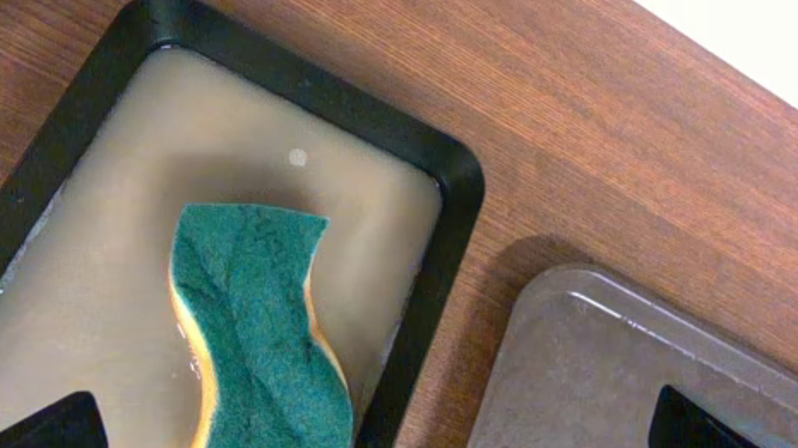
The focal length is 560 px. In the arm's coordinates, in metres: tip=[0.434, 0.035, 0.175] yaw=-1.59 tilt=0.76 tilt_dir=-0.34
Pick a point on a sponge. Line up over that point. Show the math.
Sponge: pixel (274, 419)
Where the gripper would land: (274, 390)
Gap right in the image ≈ 0.000 m
Gap up in the image ≈ -0.012 m
Image right, in the arm's axes = (cos(yaw), sin(yaw)) = (cos(-1.59), sin(-1.59)) = (-0.019, -1.000)
Image up, in the arm's axes = (-sin(yaw), cos(yaw)) = (1.000, -0.019)
Move = gap right · image right + gap up · image up = 0.000 · (-0.019, -1.000) + (-0.012) · (1.000, -0.019) = (-0.012, 0.000) m
Target = tip + move = (0.434, 0.035) + (-0.012, 0.000) = (0.422, 0.035) m
Length of the move = √((-0.012)² + 0.000²) = 0.012 m
Lined up already (within 0.02 m)? 0.012 < 0.02, so yes
